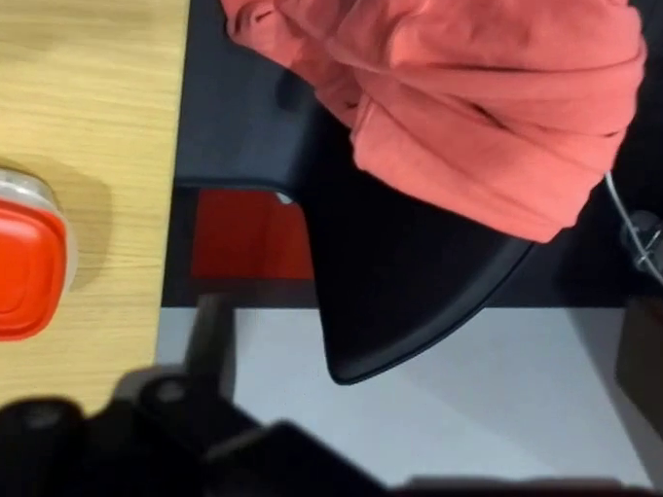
How far away from the viewer does the spot at pixel (x=335, y=59) sit? Write numbers in words.
Seventy-four centimetres

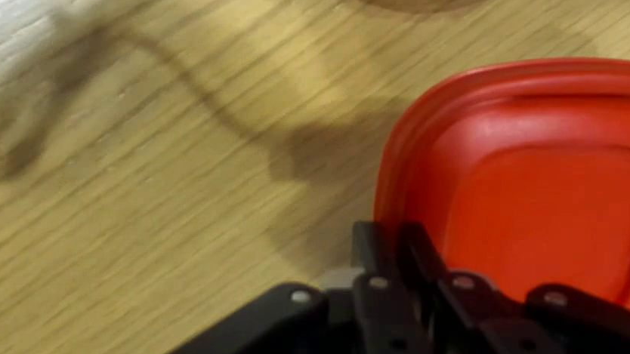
How far away from the viewer does the spot at pixel (x=445, y=118) sit? Write numbers in words.
Sixteen centimetres

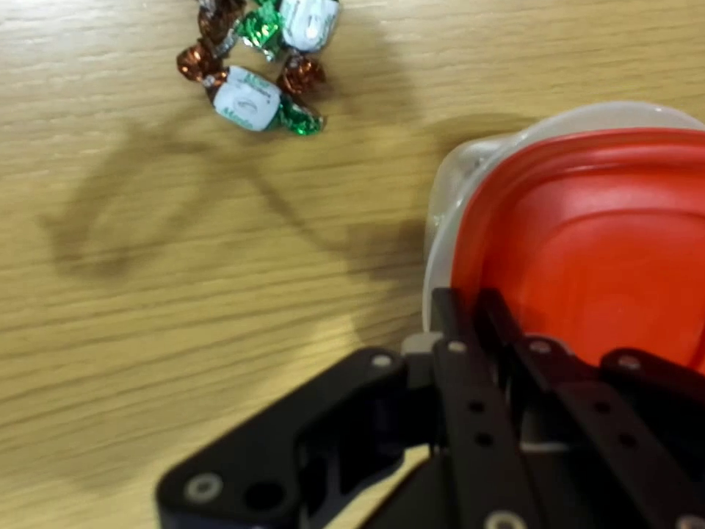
How far away from the viewer does the spot at pixel (x=630, y=440) sit? Write numbers in words.
Nine centimetres

